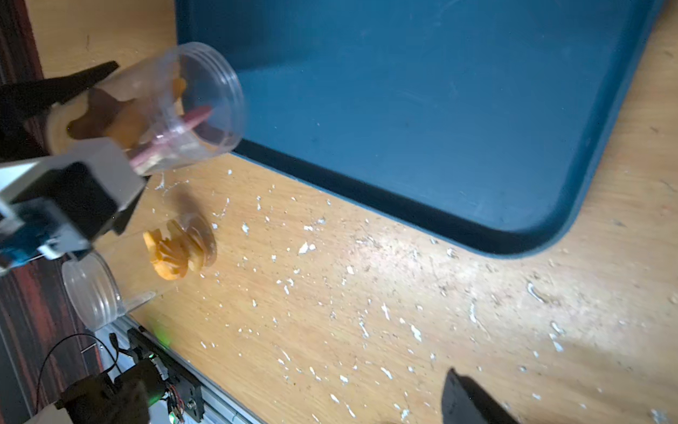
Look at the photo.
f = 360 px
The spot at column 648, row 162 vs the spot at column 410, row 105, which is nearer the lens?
The spot at column 648, row 162
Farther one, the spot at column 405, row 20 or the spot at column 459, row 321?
The spot at column 459, row 321
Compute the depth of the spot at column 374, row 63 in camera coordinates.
8.6 in
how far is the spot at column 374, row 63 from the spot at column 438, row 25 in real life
1.6 in
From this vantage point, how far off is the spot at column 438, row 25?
7.7 in
